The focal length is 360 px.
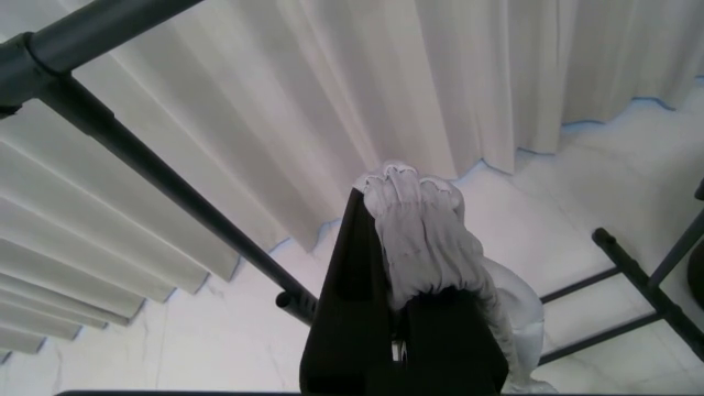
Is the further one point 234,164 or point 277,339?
point 277,339

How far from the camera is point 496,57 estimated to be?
3.216 ft

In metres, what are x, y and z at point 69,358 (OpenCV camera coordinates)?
(-1.257, 0.713, 1.579)

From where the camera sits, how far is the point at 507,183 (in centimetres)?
132.1

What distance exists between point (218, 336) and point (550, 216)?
1300mm

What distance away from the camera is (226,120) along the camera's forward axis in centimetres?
101.8

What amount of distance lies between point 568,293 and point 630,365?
21.8 cm

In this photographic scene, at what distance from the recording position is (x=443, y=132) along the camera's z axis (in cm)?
118.5

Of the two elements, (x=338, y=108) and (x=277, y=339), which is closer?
(x=338, y=108)

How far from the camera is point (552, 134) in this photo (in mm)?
1238

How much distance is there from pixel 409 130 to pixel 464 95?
20.5 centimetres

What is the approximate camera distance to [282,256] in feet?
4.846

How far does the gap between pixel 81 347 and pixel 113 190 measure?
3.227 feet

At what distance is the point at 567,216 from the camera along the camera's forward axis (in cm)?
117.6

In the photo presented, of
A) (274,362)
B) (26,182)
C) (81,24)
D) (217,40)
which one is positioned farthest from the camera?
(274,362)

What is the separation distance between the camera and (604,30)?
1.022 meters

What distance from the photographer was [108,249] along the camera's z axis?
1.214 meters

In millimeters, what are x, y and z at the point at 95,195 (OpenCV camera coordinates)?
(-763, -13, 1055)

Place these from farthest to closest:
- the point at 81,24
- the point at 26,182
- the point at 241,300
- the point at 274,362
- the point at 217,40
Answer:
the point at 241,300
the point at 274,362
the point at 26,182
the point at 217,40
the point at 81,24

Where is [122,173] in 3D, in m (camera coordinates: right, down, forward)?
(-0.693, -0.081, 1.077)

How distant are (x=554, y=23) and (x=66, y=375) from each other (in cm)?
224.8

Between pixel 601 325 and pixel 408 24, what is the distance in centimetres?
96.9

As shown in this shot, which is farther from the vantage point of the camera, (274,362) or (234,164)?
(274,362)
